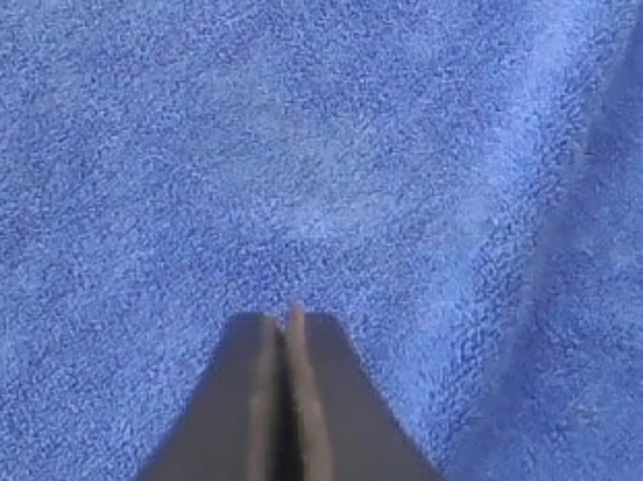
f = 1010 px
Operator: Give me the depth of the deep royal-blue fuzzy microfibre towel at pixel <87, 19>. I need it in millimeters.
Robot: roughly 200 mm
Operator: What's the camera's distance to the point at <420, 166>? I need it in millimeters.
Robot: roughly 192 mm
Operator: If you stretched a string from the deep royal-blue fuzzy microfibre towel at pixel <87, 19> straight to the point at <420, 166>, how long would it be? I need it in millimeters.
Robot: roughly 73 mm
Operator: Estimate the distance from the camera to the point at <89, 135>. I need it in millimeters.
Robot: roughly 194 mm
